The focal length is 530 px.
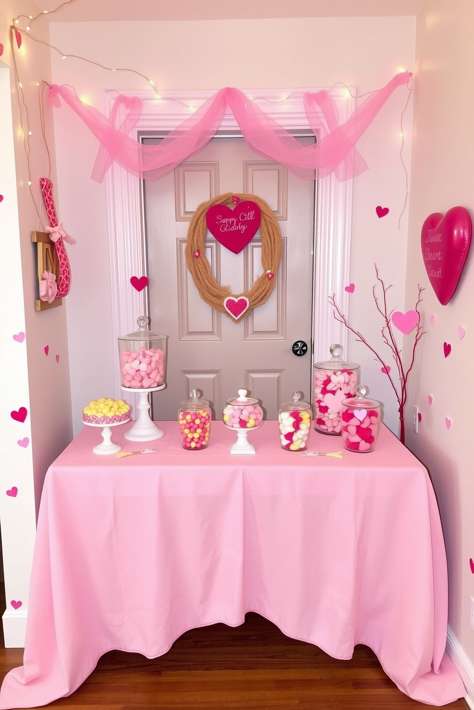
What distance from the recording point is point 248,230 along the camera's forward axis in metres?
2.52

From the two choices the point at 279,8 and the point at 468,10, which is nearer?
the point at 468,10

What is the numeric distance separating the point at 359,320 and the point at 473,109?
3.39 feet

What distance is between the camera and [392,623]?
76.0 inches

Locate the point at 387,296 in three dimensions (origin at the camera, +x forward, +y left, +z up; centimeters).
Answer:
(251, -72, 28)

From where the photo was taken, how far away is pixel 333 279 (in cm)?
249

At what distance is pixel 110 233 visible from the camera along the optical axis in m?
2.44

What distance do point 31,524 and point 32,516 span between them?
1.5 inches

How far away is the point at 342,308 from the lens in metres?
2.51

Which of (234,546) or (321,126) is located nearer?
(234,546)

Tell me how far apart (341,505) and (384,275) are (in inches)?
45.3

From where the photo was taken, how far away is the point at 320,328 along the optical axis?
2533mm

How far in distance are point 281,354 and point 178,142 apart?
43.3 inches

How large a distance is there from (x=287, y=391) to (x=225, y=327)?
0.46m

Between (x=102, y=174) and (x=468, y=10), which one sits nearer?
(x=468, y=10)

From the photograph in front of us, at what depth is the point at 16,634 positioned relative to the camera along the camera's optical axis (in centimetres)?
212

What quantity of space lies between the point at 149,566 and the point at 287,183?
1.81 m

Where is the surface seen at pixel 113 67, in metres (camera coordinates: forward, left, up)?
(2.37, 0.56, 1.29)

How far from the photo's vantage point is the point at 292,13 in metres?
2.29

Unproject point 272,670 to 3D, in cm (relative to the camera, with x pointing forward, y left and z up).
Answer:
(197, -13, -119)

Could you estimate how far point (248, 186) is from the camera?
2.54m
